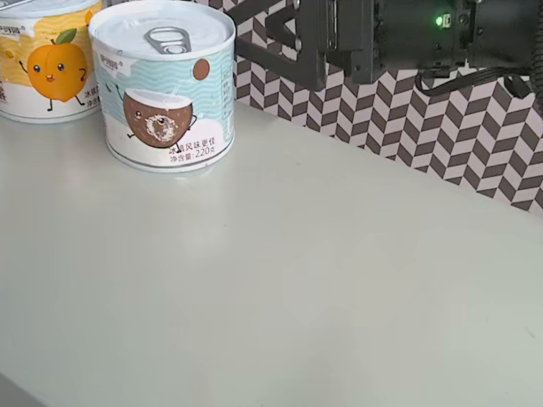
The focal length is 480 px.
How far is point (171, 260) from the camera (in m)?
0.216
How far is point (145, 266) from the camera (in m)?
0.211
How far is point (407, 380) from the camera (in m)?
0.183
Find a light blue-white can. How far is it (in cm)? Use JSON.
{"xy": [163, 42], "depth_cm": 24.2}
